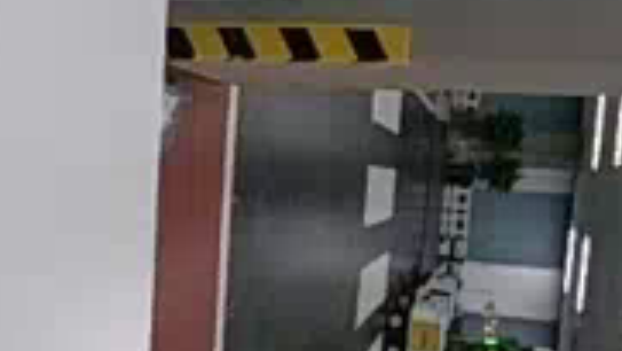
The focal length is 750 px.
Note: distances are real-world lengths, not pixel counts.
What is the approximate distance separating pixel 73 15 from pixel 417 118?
30.953ft

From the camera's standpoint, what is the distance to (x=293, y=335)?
4386 millimetres

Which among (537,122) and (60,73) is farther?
(537,122)

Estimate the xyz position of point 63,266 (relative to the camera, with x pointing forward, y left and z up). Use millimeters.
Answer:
(442, 152, -56)

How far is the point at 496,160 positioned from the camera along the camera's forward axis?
464.99 inches

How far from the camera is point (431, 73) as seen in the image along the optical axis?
236.9 cm

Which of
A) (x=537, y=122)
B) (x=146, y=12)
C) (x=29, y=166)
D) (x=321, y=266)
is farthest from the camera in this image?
(x=537, y=122)

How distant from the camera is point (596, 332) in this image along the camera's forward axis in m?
10.112

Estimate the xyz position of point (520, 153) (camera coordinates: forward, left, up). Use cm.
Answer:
(1173.0, -313.3, 31.3)

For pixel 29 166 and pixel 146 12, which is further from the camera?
pixel 146 12

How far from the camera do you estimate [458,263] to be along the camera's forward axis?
11.501 metres

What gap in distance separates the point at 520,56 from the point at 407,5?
1.075 feet

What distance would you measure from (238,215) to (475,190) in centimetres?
870.8

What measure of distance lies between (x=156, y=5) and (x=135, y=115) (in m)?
0.085

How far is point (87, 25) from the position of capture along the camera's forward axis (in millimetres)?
456

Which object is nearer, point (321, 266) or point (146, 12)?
point (146, 12)

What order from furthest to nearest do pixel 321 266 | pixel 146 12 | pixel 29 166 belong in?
1. pixel 321 266
2. pixel 146 12
3. pixel 29 166

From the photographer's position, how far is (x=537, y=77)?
236.8 centimetres

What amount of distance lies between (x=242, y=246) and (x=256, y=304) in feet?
1.311

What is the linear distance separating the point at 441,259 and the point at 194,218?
9.176 metres

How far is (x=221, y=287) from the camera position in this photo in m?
3.130

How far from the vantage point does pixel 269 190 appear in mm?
3746

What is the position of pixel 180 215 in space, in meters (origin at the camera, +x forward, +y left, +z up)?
(2.657, 0.475, -0.143)
